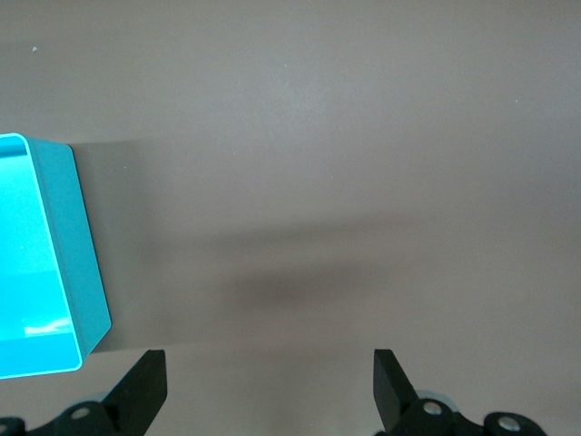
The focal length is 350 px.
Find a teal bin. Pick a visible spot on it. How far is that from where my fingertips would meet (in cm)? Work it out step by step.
Where the fingertips would meet: at (271, 355), depth ~ 16.4 cm
Teal bin: at (55, 318), depth ~ 57.8 cm
Ahead = object depth - fingertip depth = 57.8 - 16.4 = 41.4 cm
Right of the fingertips ~ -38.3 cm
Down from the fingertips ~ 9.8 cm
Distance = sqrt(ahead**2 + right**2 + down**2) = sqrt(41.4**2 + (-38.3)**2 + 9.8**2) = 57.2 cm
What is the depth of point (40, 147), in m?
0.450
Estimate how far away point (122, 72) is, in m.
0.502
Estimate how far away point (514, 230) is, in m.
0.549
